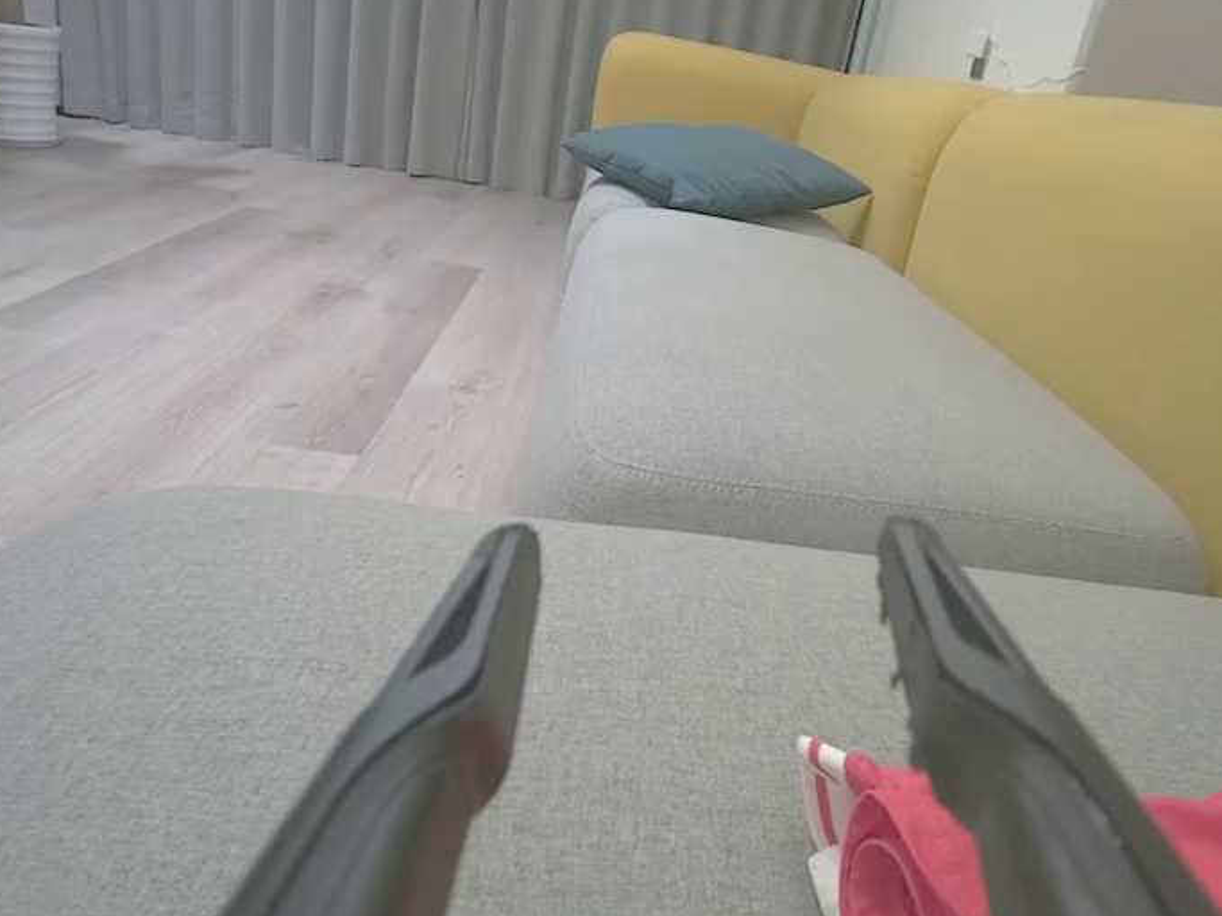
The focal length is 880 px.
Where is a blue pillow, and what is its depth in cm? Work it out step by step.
Position in the image: (730, 172)
Opposite edges: (588, 165), (856, 177)
Size in the image = sqrt((856 - 588)**2 + (177 - 165)**2) = 268 px
Actual size ~ 56.0 cm
Distance = focal length * actual size / size in the image = 880 * 56.0 / 268 = 183.9 cm
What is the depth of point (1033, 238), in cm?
118.9
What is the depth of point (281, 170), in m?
3.174
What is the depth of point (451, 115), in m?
3.522
